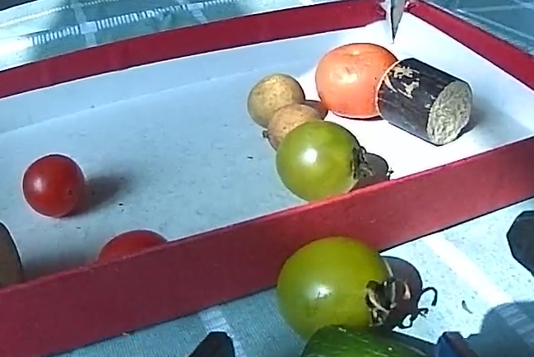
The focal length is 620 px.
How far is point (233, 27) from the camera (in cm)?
35.0
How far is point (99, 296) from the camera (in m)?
0.171
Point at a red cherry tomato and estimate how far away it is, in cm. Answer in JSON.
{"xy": [53, 181], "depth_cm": 22.6}
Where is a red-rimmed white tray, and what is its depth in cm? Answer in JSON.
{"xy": [167, 144], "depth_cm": 28.8}
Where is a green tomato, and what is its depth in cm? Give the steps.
Position in the image: (327, 282)
Endpoints: (276, 293), (391, 277)
Size in pixels = √((391 - 276)² + (293 - 277)²) = 116 px
Actual size ≈ 3.4 cm
Depth = focal length × actual size / size in pixels = 620 × 3.4 / 116 = 18.2 cm
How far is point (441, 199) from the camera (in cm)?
22.2
